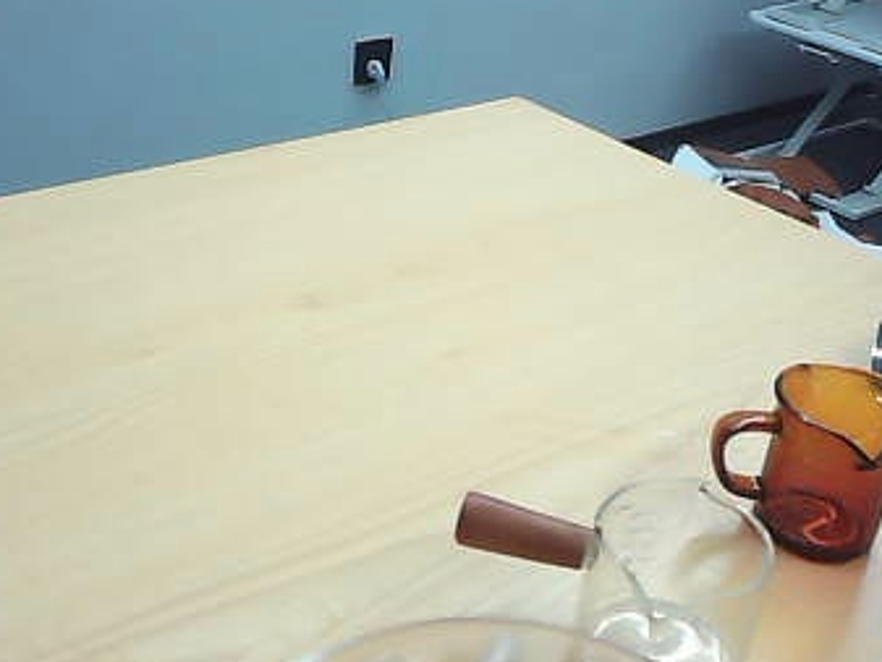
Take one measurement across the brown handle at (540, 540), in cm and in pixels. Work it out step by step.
True size ≈ 4.8 cm
Edge pixels: (458, 514), (593, 557)
Apparent size = √((593 − 458)² + (557 − 514)²) = 142 px
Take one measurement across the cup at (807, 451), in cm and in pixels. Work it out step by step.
True size ≈ 7.3 cm
Edge pixels: (771, 532), (846, 367)
Apparent size = √((846 − 771)² + (532 − 367)²) = 181 px
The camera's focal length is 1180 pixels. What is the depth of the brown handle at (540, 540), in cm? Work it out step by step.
Depth = focal length × true size / apparent size = 1180 × 4.8 / 142 = 39.9 cm
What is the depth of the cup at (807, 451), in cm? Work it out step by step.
Depth = focal length × true size / apparent size = 1180 × 7.3 / 181 = 47.6 cm
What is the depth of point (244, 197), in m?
0.716
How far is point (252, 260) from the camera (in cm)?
64.7
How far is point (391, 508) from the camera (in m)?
0.472
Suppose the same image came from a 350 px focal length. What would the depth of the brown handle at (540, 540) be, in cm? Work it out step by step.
Depth = focal length × true size / apparent size = 350 × 4.8 / 142 = 11.8 cm
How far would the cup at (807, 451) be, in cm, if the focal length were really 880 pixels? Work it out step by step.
Depth = focal length × true size / apparent size = 880 × 7.3 / 181 = 35.5 cm
